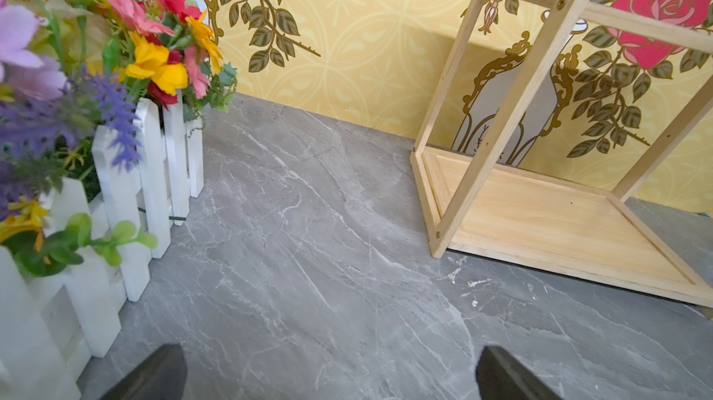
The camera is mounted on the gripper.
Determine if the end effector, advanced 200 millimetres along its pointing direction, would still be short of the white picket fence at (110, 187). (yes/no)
no
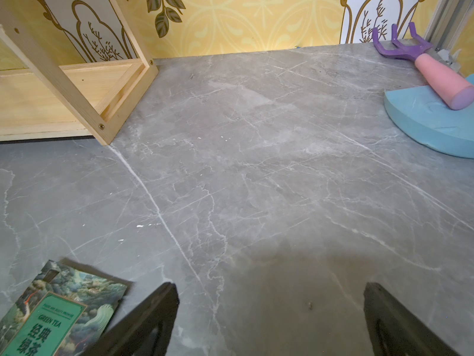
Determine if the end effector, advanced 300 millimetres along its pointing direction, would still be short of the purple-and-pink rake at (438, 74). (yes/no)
no
